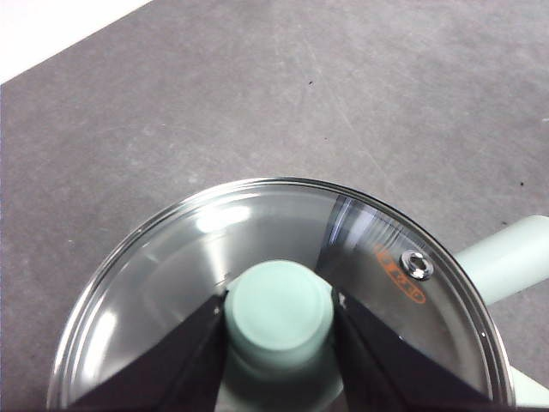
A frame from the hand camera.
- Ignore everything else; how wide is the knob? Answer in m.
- Approximately 0.029 m.
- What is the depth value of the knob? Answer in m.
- Around 0.106 m.
